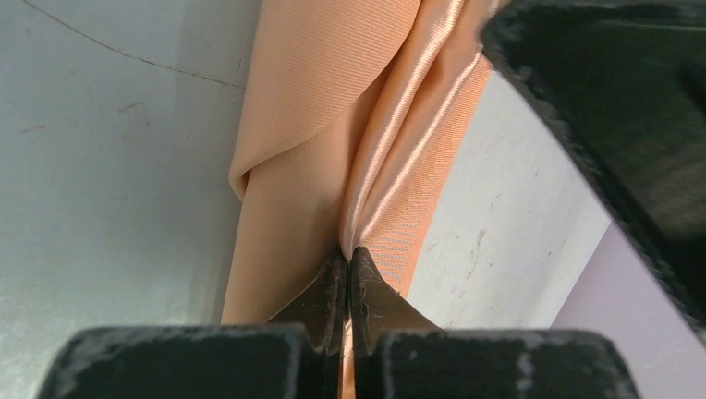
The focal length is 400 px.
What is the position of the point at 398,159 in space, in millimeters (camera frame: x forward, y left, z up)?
(130, -15, 13)

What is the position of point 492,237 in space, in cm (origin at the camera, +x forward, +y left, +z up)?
(28.1, -9.9, -2.7)

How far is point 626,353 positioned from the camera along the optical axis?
71.5cm

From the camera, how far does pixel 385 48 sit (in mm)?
108

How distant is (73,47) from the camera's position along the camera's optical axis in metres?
0.07

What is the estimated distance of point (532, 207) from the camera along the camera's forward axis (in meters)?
0.32

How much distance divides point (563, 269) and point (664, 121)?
22.49 inches

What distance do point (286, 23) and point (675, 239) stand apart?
0.10 meters

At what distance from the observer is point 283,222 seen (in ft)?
0.36

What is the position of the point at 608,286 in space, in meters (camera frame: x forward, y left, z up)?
(0.741, -0.484, -0.166)

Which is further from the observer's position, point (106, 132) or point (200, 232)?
point (200, 232)

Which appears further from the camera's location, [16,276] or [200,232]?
[200,232]

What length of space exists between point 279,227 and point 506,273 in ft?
0.96

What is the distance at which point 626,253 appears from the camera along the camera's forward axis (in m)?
0.73

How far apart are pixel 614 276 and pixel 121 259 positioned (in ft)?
2.80

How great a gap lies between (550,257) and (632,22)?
446 millimetres

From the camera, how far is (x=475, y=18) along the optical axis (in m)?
0.12

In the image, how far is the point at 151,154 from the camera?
0.09 m

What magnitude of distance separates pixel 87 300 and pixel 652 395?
901 millimetres

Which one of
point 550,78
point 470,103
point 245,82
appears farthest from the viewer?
point 470,103

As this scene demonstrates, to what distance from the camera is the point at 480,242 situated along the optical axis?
268mm

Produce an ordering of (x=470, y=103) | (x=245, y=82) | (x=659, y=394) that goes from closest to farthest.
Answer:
(x=245, y=82), (x=470, y=103), (x=659, y=394)
